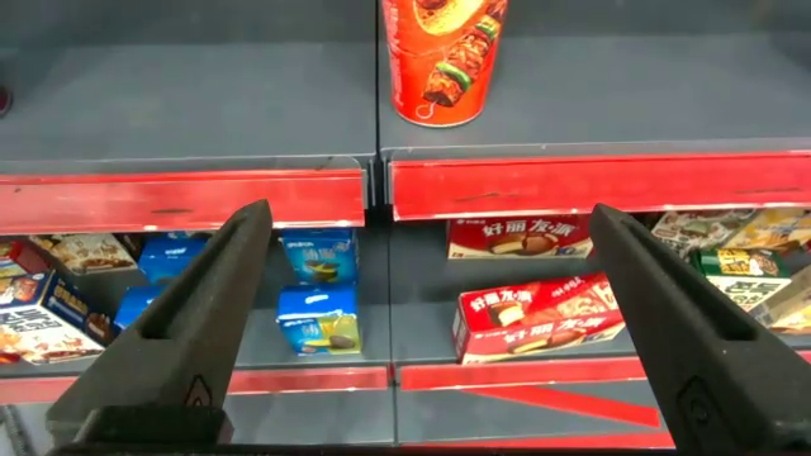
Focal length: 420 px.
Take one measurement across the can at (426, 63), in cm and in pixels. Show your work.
Physical size ≈ 6.7 cm
Edge pixels: (390, 63), (493, 63)
Size in pixels = 493 - 390 = 103 px
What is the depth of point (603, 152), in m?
0.29
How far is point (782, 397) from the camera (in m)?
0.07
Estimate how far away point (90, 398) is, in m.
0.07
